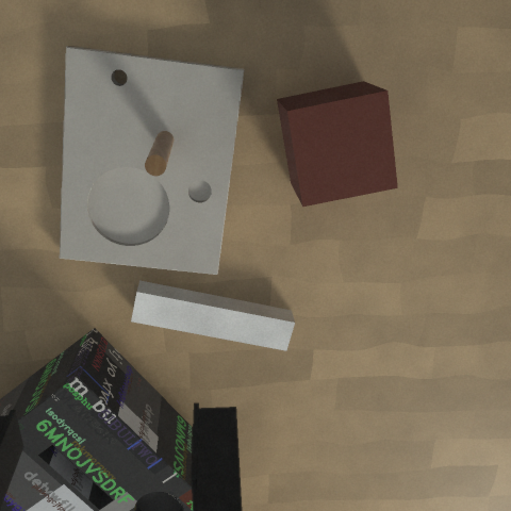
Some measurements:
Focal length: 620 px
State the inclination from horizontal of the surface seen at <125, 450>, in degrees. 0°.
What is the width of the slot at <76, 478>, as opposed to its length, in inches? 0.4 inches.
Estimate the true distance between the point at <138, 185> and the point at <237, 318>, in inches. 3.2 inches.
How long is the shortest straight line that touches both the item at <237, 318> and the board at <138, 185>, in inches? 0.4 inches.
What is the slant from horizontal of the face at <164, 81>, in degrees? 0°.
